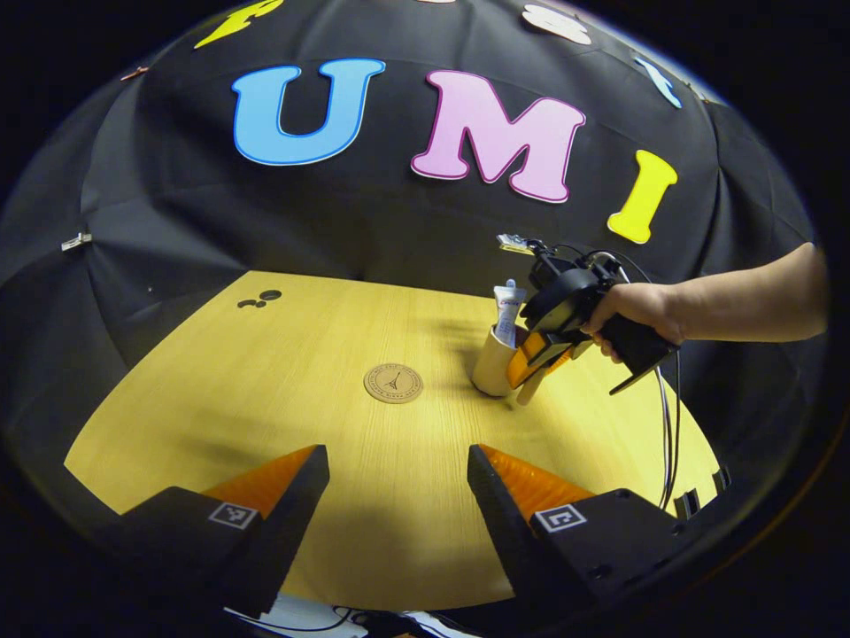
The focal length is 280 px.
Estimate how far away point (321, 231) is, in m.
0.605
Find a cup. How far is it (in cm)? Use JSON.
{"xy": [492, 365], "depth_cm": 38.5}
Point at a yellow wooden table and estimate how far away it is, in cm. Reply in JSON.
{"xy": [234, 398], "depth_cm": 33.6}
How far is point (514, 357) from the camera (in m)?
0.352
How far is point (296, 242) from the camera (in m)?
0.621
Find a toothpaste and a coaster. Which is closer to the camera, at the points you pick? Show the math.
Toothpaste: at (507, 312), depth ≈ 37.5 cm
Coaster: at (393, 385), depth ≈ 41.5 cm
Compare the depths: 37.5 < 41.5
Closer: toothpaste
